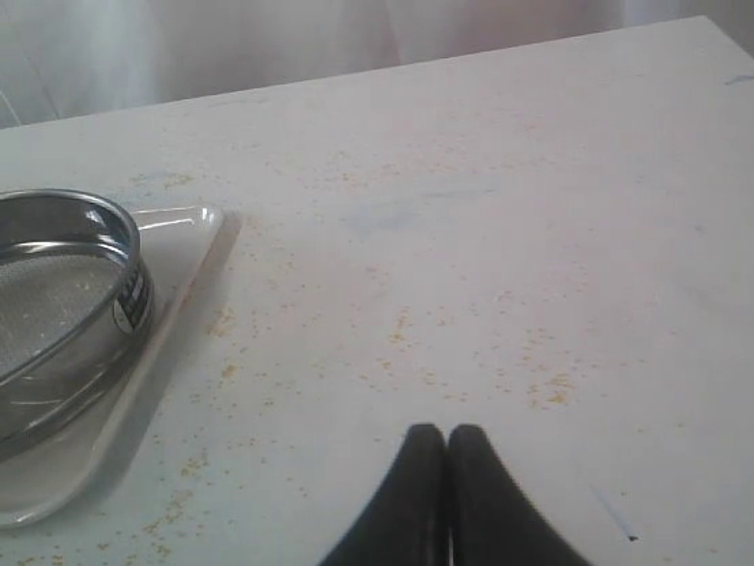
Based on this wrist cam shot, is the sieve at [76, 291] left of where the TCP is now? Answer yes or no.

Yes.

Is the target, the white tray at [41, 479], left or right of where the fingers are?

left

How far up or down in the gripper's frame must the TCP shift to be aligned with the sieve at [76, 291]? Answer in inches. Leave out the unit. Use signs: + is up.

-2.8

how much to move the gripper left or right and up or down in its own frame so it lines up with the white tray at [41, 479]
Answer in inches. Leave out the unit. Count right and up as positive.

[-7.3, -4.7]

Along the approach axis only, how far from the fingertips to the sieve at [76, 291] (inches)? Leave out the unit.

12.1

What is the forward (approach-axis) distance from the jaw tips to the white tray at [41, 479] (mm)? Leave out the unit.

174

